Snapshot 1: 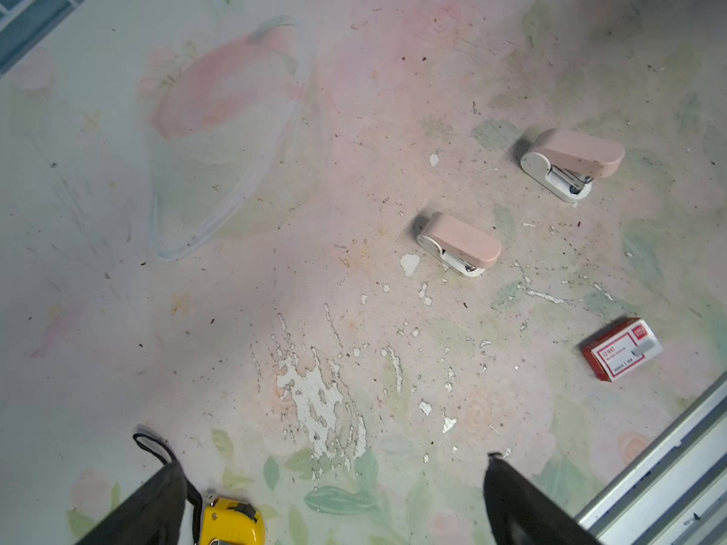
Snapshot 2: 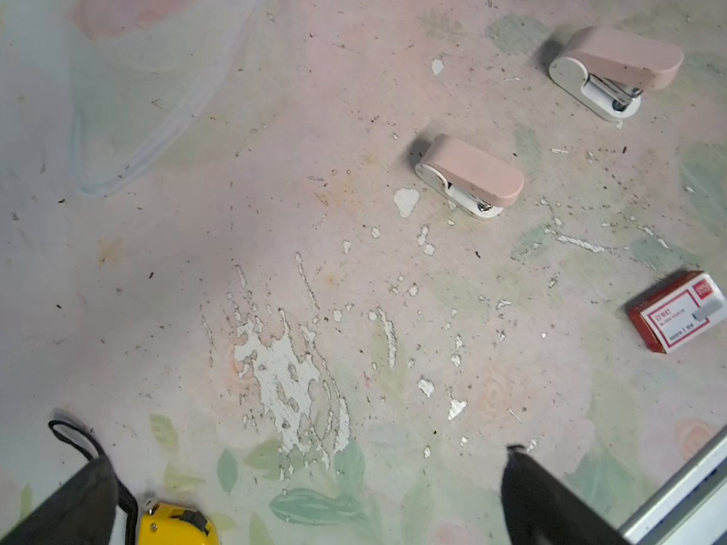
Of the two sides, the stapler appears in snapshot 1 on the right.
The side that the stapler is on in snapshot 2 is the right.
